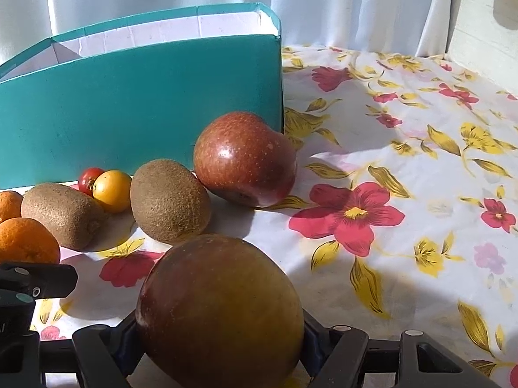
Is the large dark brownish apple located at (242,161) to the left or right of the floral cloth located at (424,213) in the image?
left
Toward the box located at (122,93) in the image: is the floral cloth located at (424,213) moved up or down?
up
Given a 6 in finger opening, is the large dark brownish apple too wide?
no
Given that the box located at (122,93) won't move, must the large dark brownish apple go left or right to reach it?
left
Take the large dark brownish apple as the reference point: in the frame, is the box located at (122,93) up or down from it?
up
